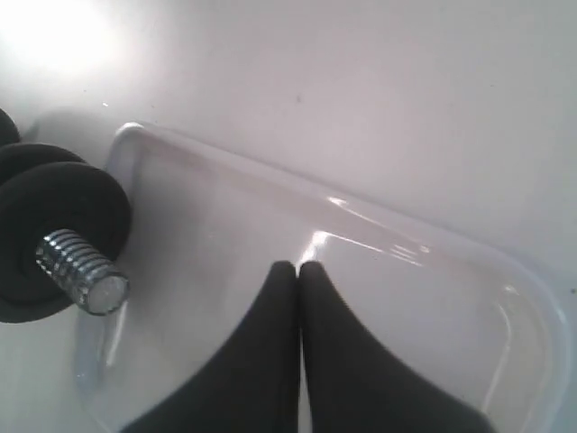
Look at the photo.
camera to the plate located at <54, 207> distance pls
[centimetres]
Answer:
21.2
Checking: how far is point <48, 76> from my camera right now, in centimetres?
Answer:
35.0
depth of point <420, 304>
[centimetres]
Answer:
18.0
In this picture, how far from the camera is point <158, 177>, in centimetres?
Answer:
27.5
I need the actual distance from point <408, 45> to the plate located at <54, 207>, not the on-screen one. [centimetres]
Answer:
17.7
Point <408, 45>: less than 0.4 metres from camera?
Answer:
yes
